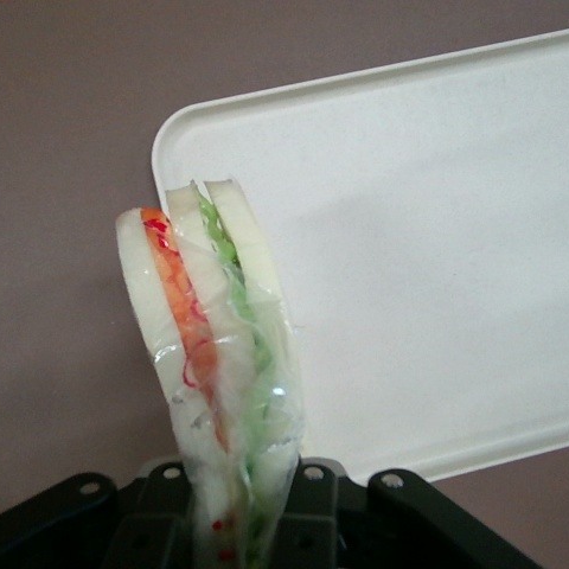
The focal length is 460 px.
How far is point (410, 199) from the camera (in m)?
0.300
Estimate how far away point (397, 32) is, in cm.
29.5
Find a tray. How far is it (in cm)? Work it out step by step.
Location: (468, 262)
Edges: (399, 64), (481, 467)
Size in pixels = sqrt((481 - 399)^2 + (467 - 64)^2) = 411 px
True size ≈ 27.3 cm
Depth = focal length * true size / size in pixels = 460 * 27.3 / 411 = 30.6 cm
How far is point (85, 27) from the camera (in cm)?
28.1
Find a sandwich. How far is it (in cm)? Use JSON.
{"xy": [210, 357], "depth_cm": 11.6}
